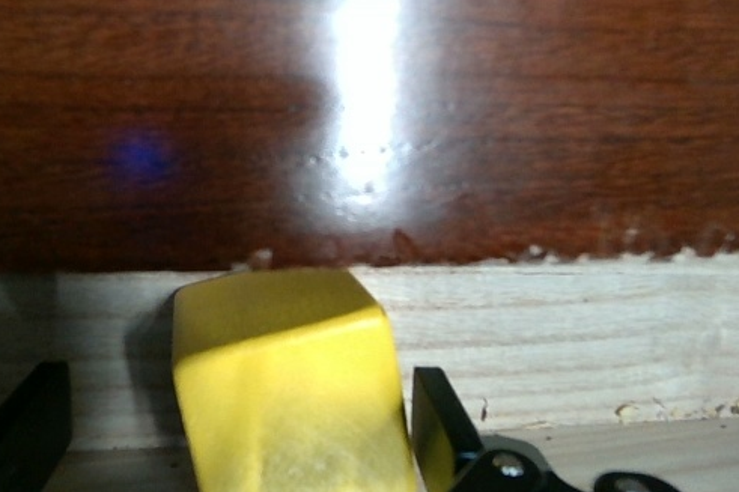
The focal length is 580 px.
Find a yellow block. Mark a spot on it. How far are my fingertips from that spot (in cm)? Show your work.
Where the fingertips would meet: at (246, 381), depth ≈ 16.4 cm
Yellow block: at (286, 366), depth ≈ 12.2 cm
Forward = object depth − fingertip depth = 12.2 − 16.4 = -4.2 cm
Right of the fingertips ≈ 1.1 cm
Down from the fingertips ≈ -1.8 cm
Total distance = √(forward² + right² + down²) = √((-4.2)² + 1.1² + (-1.8)²) = 4.7 cm
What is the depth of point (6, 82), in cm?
7.4
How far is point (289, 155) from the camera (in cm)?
8.1
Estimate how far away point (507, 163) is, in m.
0.086
